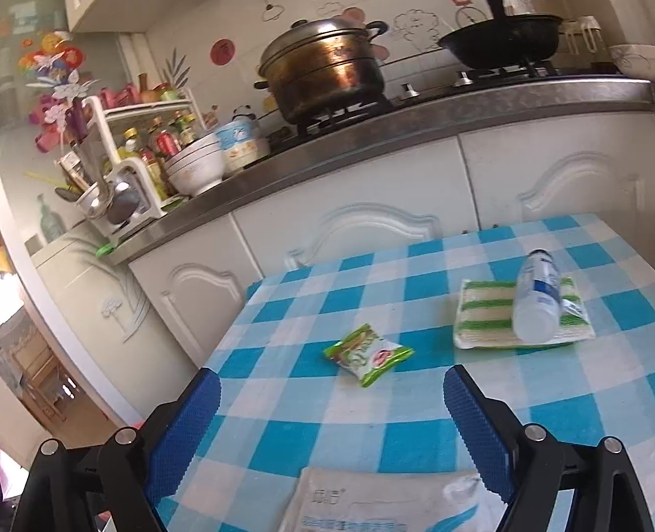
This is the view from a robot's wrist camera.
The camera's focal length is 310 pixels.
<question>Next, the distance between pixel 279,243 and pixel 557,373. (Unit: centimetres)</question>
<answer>48.2 cm</answer>
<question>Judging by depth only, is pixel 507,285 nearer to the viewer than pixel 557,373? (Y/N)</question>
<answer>N</answer>
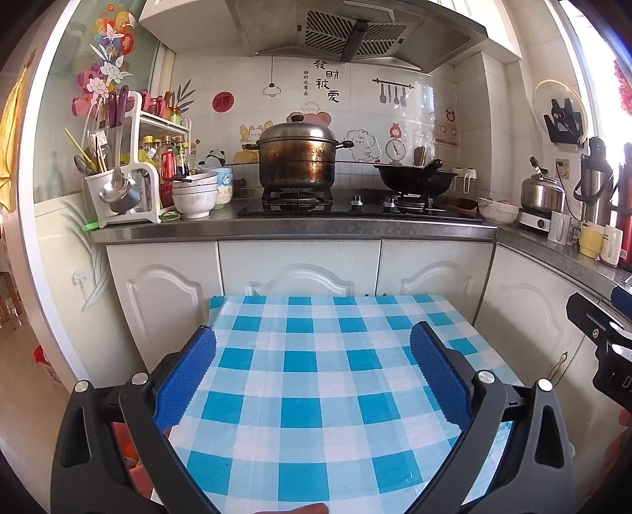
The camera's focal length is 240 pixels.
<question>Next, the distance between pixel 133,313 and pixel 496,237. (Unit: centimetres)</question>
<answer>118.2 cm</answer>
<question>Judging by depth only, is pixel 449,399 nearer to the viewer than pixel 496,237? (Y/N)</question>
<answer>Y</answer>
